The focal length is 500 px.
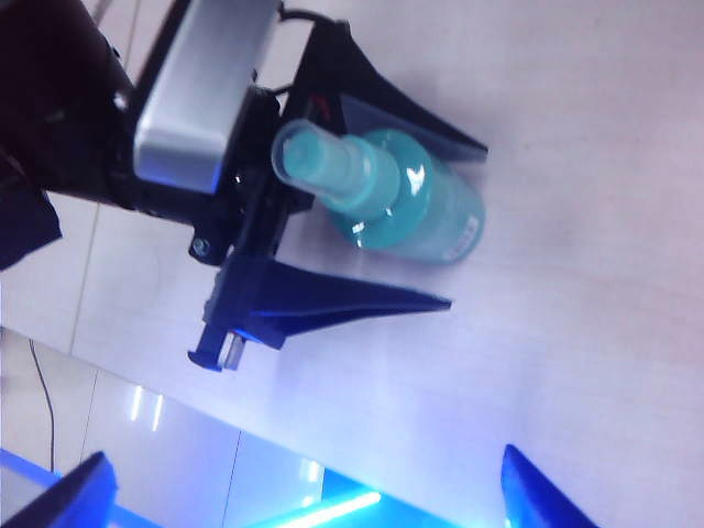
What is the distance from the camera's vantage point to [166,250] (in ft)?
1.164

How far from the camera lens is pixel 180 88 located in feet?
0.422

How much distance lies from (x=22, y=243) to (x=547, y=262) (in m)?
0.239

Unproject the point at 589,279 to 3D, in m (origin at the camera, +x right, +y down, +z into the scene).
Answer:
(0.100, 0.008, 0.217)

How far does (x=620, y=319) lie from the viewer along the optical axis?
21.0 centimetres

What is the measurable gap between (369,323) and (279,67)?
174mm

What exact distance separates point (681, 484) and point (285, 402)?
0.194 metres

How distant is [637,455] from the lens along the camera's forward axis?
0.202 m

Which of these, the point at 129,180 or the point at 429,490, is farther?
the point at 429,490

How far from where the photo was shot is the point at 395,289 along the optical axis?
0.200m

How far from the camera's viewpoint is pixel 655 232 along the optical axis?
0.207 metres

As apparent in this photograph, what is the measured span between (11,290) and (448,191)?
43.7cm

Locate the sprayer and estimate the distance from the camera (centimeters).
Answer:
(424, 215), 18.2 centimeters

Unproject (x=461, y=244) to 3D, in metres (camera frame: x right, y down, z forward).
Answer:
(0.047, -0.008, 0.228)

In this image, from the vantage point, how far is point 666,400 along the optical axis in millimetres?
199

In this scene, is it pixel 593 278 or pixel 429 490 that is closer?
pixel 593 278

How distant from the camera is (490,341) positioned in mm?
236
